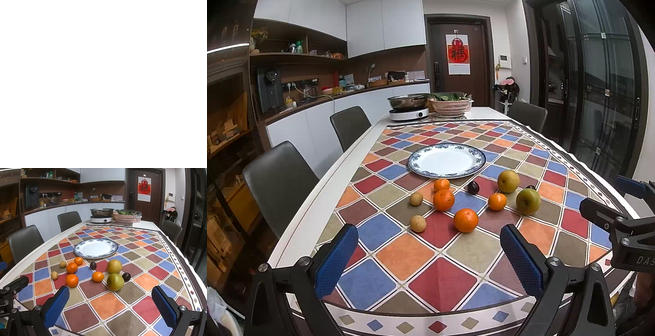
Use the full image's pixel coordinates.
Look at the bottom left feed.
[request] Now determine: the small tan fruit located at (54, 275) or point (103, 195), which is farther from the camera?
[reply] point (103, 195)
[request] Now determine: point (48, 196) or the green pear located at (115, 282), which is farther from the camera?
[reply] point (48, 196)
[request] Now determine: point (160, 241) or the yellow pear located at (114, 266), which is farther from the camera?
[reply] point (160, 241)
[request] Now determine: point (84, 245) or point (45, 208), which is farther from the camera?
[reply] point (45, 208)
[request] Now determine: point (119, 241) or point (108, 322), which is farther from the camera?
[reply] point (119, 241)
[request] need distance the yellow pear located at (114, 266) to the small tan fruit located at (54, 275)
Answer in cm. A rough figure will do. Number only.
[reply] 20
